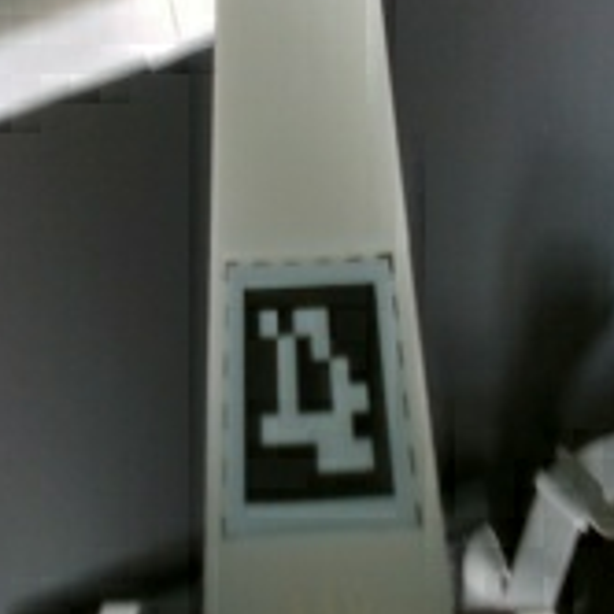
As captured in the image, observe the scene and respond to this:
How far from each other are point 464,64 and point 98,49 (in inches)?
7.37

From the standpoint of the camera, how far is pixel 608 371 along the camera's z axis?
445mm

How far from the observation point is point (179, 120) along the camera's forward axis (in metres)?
0.307

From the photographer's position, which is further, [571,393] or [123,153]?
[571,393]

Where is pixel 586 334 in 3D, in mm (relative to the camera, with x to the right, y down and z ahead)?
(198, 11, 424)

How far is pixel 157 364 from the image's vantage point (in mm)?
376

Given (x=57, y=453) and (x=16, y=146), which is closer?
(x=16, y=146)

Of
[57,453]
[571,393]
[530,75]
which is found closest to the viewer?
[530,75]

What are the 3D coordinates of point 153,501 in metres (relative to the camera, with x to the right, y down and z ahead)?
(-0.115, 0.082, 0.432)

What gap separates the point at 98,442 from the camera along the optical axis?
0.396 meters

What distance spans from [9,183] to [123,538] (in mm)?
196

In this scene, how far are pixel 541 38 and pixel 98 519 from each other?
0.347 meters

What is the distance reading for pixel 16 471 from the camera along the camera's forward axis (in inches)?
15.54

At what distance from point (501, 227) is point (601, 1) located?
0.089m

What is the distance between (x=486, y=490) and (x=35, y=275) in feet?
1.158

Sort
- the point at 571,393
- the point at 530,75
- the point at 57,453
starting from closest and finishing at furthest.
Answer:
the point at 530,75 < the point at 57,453 < the point at 571,393

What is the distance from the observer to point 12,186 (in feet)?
1.004

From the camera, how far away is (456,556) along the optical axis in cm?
48.2

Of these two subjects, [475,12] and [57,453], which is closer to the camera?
[475,12]

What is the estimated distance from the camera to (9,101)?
0.868 feet

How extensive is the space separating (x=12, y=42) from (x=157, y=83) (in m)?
0.068

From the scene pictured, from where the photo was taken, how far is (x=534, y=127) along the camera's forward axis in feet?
1.125

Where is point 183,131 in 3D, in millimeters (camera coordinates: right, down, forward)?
(-66, -53, 310)
